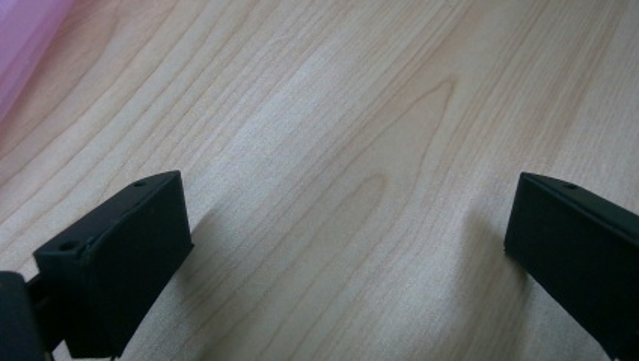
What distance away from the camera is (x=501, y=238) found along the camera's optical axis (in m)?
0.097

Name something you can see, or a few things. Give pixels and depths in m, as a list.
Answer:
- plastic bag (26,45): 0.122 m

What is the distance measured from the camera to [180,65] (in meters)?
0.125

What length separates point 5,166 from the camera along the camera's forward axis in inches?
4.22

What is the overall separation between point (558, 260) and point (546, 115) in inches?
2.62

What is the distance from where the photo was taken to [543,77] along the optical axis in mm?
122

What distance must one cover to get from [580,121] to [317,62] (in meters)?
0.096

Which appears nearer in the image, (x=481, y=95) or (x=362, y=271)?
(x=362, y=271)

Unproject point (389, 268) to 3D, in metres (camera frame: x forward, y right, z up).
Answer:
(0.093, 0.020, -0.025)

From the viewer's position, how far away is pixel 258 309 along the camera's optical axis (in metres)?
0.089

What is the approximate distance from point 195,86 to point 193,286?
0.235ft

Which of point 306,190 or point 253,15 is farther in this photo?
point 253,15

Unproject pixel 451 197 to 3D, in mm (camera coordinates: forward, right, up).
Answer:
(102, 41, -5)

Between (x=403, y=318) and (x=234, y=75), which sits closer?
(x=403, y=318)

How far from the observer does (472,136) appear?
0.111 m

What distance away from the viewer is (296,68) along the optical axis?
12.4cm

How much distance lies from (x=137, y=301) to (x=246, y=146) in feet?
0.190

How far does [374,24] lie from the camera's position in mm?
133
